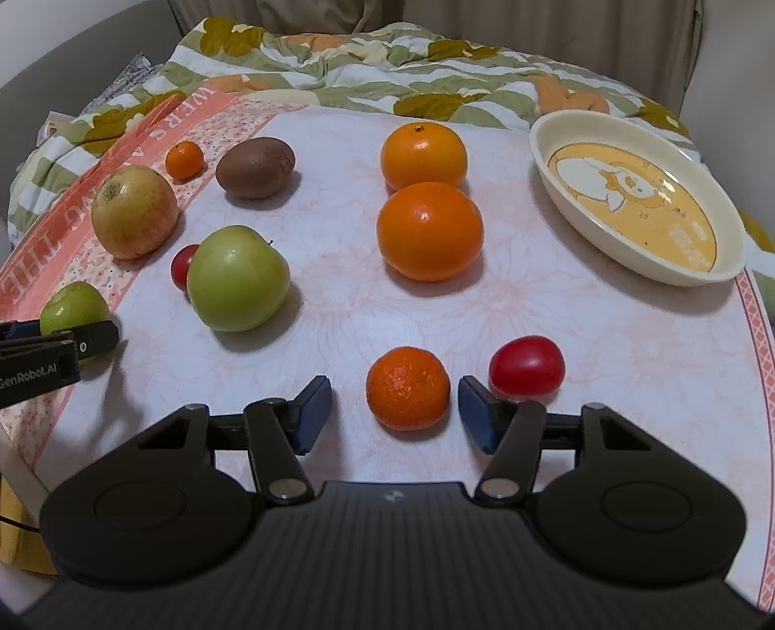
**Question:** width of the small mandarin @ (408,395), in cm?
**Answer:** The small mandarin @ (408,395): about 4 cm.

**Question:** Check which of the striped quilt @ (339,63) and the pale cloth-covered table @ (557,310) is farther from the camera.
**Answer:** That's the striped quilt.

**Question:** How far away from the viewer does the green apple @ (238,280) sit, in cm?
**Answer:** I'd estimate 16 cm.

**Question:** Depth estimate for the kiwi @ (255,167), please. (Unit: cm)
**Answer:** It's about 23 cm away.

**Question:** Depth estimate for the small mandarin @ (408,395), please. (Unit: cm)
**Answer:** About 14 cm.

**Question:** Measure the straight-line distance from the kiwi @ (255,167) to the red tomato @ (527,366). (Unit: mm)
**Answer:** Estimated: 211 mm.

